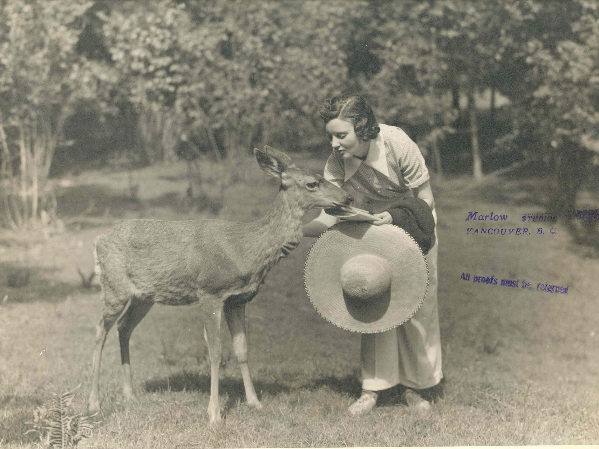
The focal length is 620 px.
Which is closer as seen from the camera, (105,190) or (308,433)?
(308,433)

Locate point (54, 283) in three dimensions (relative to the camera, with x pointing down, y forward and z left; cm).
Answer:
(71, 744, 294)

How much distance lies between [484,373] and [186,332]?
3.13 m

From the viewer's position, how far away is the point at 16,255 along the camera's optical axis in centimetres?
758

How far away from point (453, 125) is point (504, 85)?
2.80ft

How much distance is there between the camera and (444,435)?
4.63m

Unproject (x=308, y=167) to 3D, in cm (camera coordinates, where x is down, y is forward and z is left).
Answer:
(-64, 690, -10)

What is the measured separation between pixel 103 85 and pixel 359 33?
129 inches

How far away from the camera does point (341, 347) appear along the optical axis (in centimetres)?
665

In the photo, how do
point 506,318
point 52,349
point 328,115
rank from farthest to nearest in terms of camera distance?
point 506,318
point 52,349
point 328,115

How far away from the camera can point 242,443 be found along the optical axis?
4460 millimetres

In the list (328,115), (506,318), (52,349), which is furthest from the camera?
(506,318)

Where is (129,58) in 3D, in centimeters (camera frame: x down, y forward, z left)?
(-205, 767, 209)

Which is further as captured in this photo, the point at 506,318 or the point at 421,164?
the point at 506,318

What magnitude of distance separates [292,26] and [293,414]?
16.0ft

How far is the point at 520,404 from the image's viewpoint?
5.25 m

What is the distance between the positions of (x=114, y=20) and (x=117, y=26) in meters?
0.07

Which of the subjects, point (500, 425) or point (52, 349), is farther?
point (52, 349)

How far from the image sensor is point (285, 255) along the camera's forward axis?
454 centimetres

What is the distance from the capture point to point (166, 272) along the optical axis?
15.0 feet

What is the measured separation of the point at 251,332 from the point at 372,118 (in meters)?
3.01

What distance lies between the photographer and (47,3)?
7.45m

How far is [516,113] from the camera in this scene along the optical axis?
329 inches
